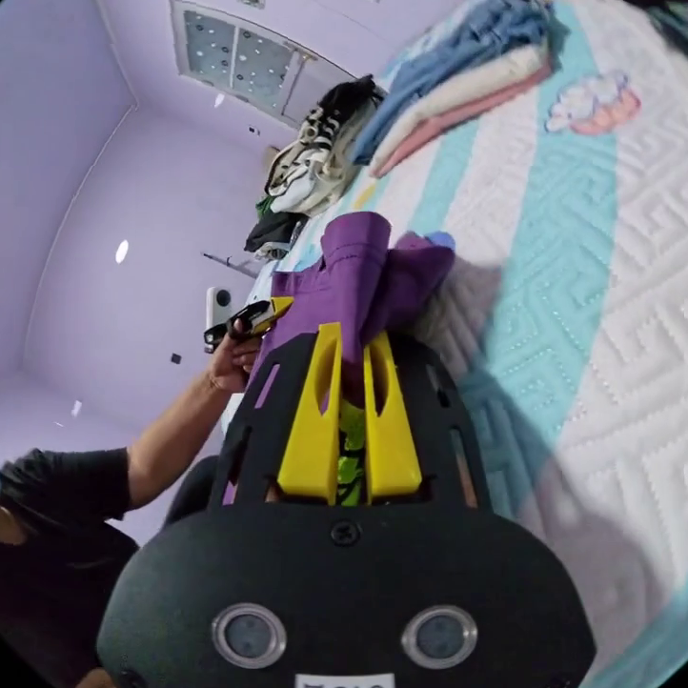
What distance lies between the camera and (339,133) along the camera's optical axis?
0.480 metres

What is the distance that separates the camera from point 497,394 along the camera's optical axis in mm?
125

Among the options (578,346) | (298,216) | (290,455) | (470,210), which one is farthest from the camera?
(298,216)

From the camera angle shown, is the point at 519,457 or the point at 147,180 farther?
the point at 147,180

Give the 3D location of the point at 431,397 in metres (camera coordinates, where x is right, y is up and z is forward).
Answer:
(0.028, -0.017, 0.083)

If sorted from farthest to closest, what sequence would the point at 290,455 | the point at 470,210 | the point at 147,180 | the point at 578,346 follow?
1. the point at 147,180
2. the point at 470,210
3. the point at 578,346
4. the point at 290,455

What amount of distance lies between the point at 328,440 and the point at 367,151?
0.453 m

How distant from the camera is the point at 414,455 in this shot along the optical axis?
0.068 meters

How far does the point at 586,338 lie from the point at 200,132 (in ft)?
11.529

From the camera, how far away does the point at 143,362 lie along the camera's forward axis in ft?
8.118

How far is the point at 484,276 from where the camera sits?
0.160 meters

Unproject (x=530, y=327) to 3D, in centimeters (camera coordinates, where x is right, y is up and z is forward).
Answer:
(9.7, 0.8, 12.0)

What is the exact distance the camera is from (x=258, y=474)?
6.3 cm

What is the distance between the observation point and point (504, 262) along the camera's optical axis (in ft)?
0.485

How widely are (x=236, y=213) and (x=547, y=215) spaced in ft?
9.787

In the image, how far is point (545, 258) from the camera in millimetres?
121

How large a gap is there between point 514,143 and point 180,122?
139.40 inches

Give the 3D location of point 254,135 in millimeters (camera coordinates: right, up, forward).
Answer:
(-887, 2003, 2056)

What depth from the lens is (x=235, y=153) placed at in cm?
233.7

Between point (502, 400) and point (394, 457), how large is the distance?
8.7 cm

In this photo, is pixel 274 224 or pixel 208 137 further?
pixel 208 137

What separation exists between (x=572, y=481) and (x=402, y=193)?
13.70 inches

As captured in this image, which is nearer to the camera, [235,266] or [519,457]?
[519,457]
